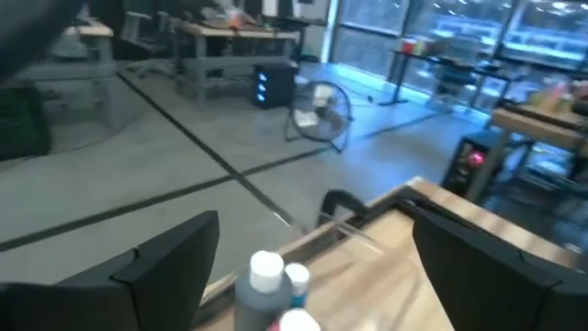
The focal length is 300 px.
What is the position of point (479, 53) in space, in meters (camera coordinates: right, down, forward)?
(2.311, -1.447, 3.719)

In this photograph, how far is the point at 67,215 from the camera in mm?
1663

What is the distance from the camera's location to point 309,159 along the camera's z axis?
8.518ft

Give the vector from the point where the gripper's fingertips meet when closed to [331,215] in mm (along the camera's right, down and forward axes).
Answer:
(59, 73, 472)

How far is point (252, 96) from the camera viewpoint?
11.800ft

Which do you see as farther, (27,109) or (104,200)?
(27,109)

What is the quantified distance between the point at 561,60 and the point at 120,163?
465.2 centimetres

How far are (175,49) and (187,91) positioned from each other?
1.653ft

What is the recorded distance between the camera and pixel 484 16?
12.384ft

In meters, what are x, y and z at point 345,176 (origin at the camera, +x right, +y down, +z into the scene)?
(0.402, 0.060, 2.405)

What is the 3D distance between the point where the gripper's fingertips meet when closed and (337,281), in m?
0.372

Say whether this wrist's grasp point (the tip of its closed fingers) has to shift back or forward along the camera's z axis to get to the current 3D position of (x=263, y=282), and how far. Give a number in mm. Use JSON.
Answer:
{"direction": "forward", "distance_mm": 127}

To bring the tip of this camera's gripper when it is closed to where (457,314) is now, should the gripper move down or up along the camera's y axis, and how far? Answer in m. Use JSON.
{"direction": "down", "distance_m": 0.023}

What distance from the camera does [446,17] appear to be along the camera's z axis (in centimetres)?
409.2

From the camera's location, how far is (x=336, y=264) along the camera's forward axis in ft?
1.563

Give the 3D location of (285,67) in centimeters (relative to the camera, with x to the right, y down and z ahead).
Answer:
(-12.2, -115.0, 339.1)

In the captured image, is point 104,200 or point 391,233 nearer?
point 391,233

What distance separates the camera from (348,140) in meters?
3.041

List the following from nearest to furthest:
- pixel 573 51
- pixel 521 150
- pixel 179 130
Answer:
pixel 521 150
pixel 179 130
pixel 573 51

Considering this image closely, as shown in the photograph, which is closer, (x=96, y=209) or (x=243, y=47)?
(x=96, y=209)

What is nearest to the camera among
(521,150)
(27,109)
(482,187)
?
(482,187)

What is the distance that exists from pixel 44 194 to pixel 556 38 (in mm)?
5048

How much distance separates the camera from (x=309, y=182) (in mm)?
2274

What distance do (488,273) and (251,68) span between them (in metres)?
3.656

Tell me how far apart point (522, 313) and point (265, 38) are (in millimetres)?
3548

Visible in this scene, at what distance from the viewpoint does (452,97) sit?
13.334ft

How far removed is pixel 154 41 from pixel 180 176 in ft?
8.801
